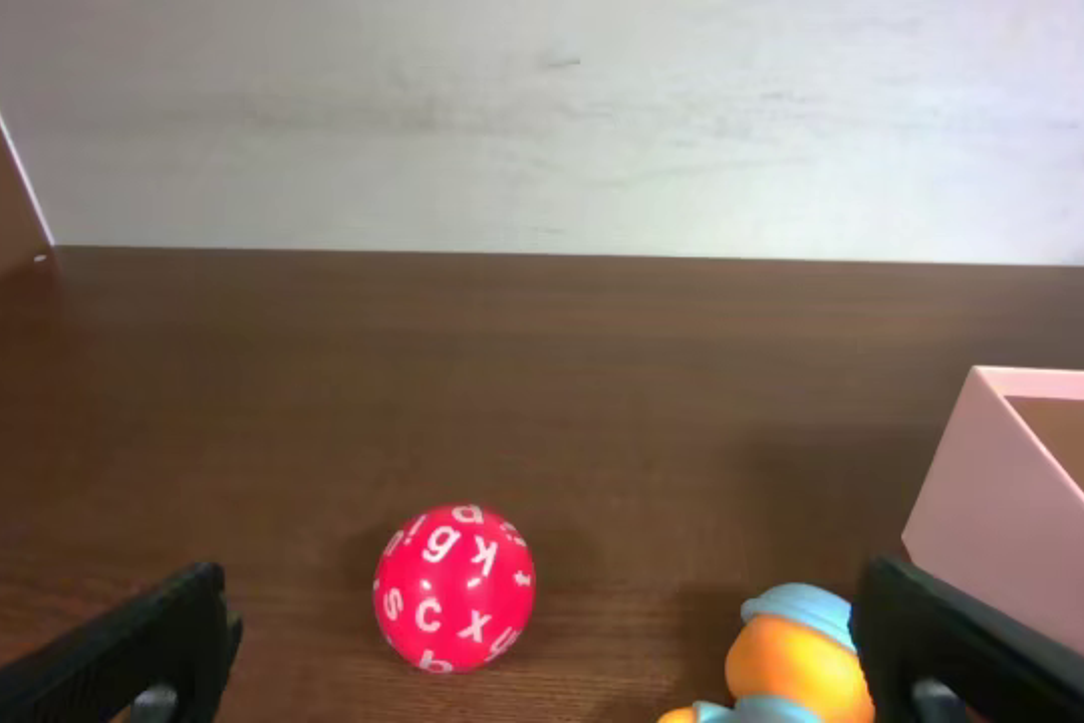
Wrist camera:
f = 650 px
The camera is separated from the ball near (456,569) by 23.9 cm.
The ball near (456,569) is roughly 6.1 cm across.
